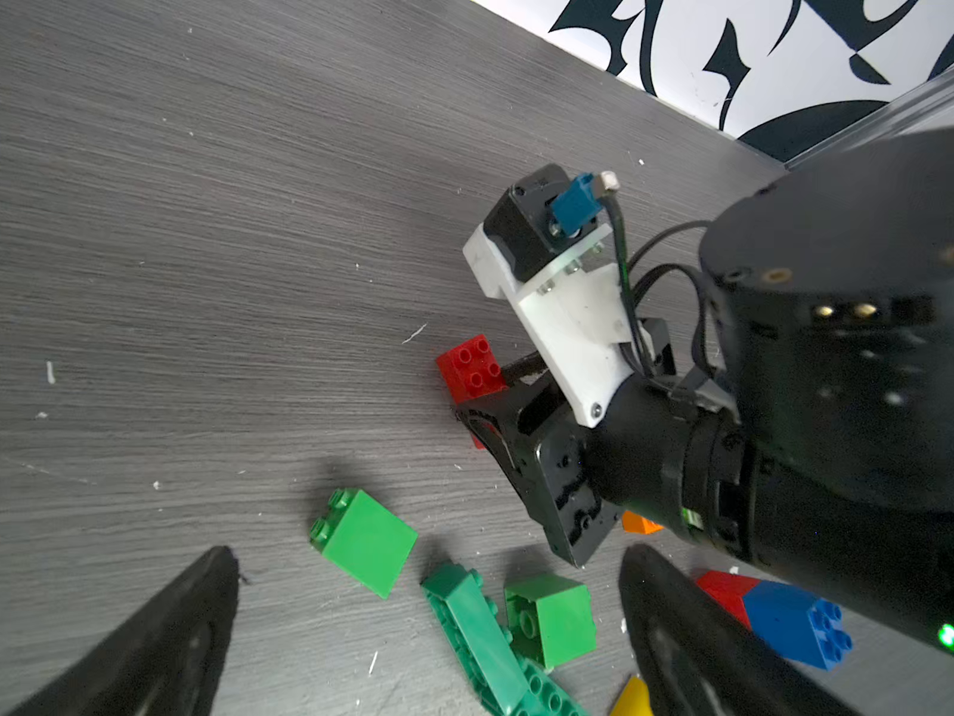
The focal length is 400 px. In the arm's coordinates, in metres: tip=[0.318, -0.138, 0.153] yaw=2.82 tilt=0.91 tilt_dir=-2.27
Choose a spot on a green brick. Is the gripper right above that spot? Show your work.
Green brick: at (364, 541)
Spot straight below the gripper: (318, 538)
Gap right in the image ~ 0.021 m
Gap up in the image ~ -0.002 m
Image right, in the arm's axes = (cos(yaw), sin(yaw)) = (cos(2.82), sin(2.82)) = (-0.949, 0.316)
Image up, in the arm's axes = (-sin(yaw), cos(yaw)) = (-0.316, -0.949)
Move = gap right * image right + gap up * image up = 0.021 * (-0.949, 0.316) + (-0.002) * (-0.316, -0.949) = (-0.019, 0.009) m
Goal = tip + move = (0.318, -0.138) + (-0.019, 0.009) = (0.299, -0.129) m
Distance to move = sqrt((-0.019)**2 + 0.009**2) = 0.021 m
Lined up (within 0.02 m)? 0.021 >= 0.02, so no
